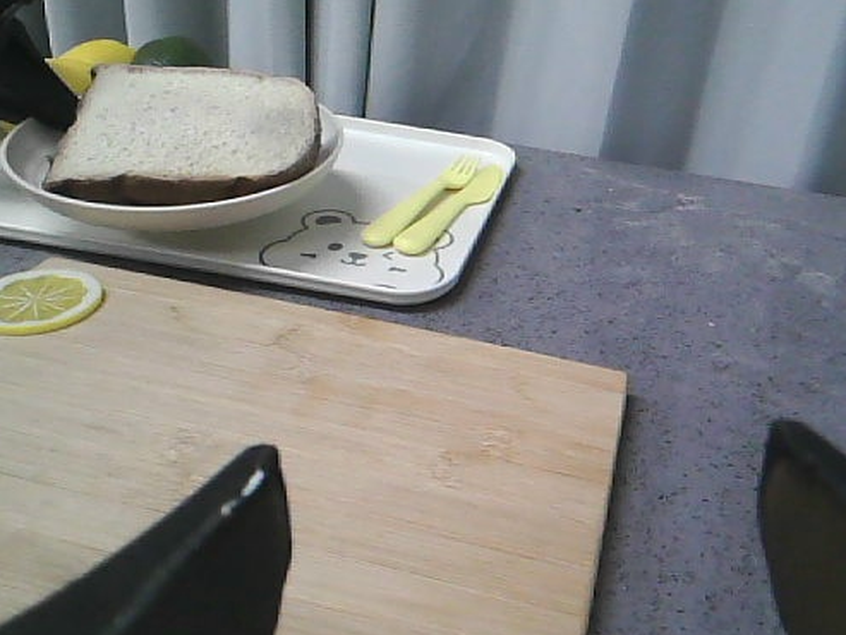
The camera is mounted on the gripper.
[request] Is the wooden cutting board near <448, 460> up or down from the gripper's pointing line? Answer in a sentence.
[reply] Move down.
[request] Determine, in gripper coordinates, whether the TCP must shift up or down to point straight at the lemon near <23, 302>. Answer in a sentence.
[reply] Move the gripper down.
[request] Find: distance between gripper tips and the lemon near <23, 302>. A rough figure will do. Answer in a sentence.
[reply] The lemon near <23, 302> is 39 cm away.
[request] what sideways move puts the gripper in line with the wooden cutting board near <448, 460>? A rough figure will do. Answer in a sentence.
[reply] That's 3 cm to the left.
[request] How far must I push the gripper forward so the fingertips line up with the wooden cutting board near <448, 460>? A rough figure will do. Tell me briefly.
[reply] About 21 cm, forward only.
